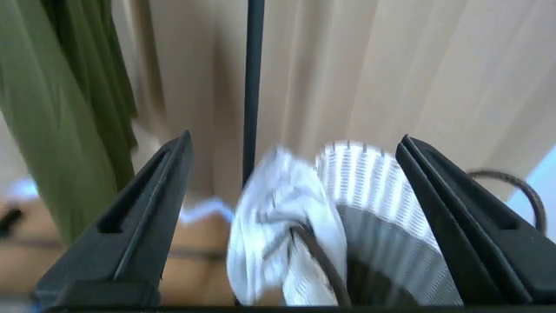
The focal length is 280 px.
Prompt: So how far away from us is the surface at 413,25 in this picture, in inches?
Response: 21.9 inches

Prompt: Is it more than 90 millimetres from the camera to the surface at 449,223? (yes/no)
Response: yes

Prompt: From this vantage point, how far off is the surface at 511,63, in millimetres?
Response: 582 millimetres

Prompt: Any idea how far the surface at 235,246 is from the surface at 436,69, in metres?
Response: 0.560 metres

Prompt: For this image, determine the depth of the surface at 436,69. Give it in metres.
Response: 0.611 metres

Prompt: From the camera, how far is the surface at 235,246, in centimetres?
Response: 37.1 centimetres

